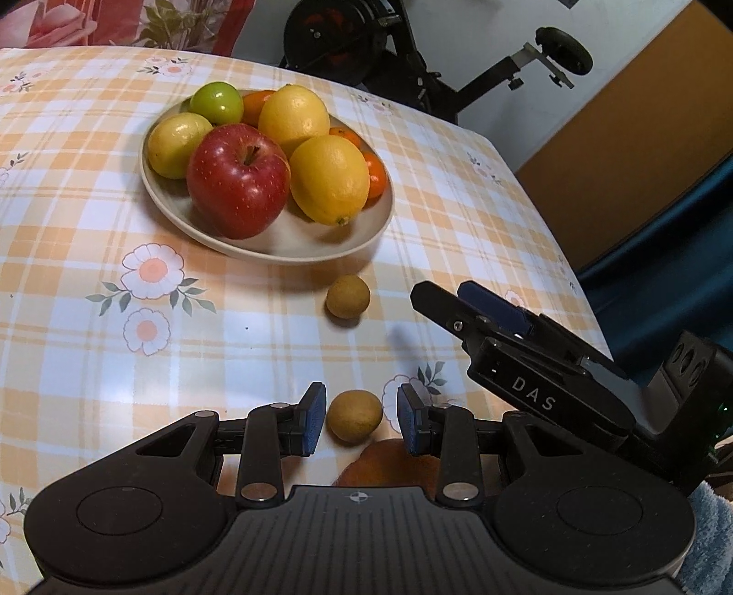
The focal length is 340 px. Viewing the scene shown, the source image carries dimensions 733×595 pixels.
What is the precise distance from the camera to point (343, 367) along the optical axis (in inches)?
7.84

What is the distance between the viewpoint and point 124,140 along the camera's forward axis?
19.7 cm

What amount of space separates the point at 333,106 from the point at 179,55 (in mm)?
209

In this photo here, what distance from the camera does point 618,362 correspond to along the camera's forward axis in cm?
51.5

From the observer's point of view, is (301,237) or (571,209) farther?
(571,209)

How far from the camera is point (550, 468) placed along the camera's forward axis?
0.201 ft

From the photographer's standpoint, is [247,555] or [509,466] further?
[509,466]

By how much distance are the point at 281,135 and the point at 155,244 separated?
0.12m

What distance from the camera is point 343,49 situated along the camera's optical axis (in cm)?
99.9

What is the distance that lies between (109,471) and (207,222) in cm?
17.0

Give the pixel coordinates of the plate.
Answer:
[284, 247]

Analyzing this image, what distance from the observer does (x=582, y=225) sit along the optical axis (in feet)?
2.32

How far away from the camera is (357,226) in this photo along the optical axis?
0.813 ft

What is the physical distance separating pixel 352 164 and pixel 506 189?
1.113ft

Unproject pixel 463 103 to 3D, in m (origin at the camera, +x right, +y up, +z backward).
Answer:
(0.343, 0.678, -0.936)

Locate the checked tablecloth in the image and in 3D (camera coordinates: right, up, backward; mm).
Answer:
[229, 339], at (-69, -16, -175)

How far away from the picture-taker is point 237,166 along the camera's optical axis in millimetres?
159

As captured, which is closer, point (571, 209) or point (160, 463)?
point (160, 463)

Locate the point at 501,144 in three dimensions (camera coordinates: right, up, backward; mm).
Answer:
(583, 674, -1194)
